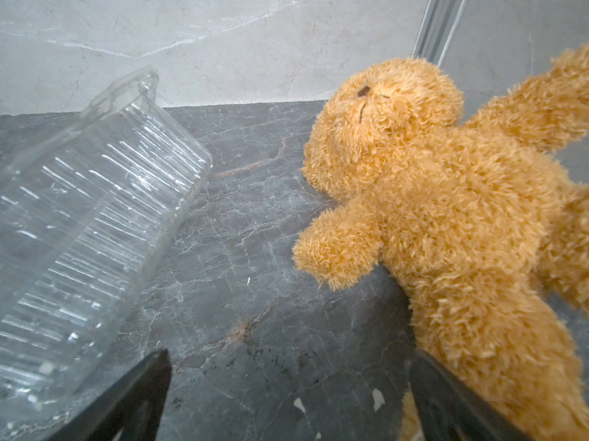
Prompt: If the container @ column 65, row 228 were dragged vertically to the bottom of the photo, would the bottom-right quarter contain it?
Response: No

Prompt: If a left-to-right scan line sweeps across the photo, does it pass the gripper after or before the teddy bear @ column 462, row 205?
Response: Before

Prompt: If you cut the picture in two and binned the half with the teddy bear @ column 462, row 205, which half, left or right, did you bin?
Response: Right

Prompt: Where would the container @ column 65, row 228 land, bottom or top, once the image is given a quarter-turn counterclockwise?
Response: Bottom

